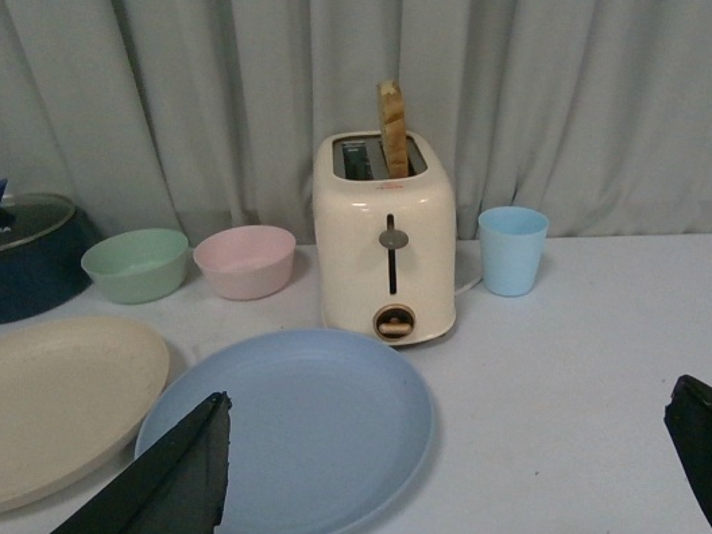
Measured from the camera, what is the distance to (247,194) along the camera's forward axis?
67.8 cm

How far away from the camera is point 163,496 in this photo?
7.6cm

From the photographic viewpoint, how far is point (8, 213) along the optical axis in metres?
0.626

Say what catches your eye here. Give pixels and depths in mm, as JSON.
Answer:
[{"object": "beige plate", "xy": [38, 402], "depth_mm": 481}, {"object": "blue plate", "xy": [295, 436], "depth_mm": 431}]

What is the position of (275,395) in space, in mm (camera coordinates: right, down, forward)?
(-70, 113, 473)

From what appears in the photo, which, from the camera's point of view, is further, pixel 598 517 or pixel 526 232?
pixel 526 232

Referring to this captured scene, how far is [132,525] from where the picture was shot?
0.227 feet

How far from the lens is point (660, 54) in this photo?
0.560 m

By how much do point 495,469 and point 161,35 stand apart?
0.541 meters

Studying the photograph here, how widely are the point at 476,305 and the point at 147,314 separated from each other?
0.363 metres

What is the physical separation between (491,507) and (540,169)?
0.404 m

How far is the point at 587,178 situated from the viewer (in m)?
0.637

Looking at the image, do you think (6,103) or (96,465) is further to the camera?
(6,103)

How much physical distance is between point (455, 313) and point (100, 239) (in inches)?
18.95

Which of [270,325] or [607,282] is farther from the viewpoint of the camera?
[607,282]

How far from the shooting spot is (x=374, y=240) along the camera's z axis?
1.515 feet

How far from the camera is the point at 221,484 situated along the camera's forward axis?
96 mm

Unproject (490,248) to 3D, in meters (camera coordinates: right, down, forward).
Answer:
(0.146, -0.020, 0.579)
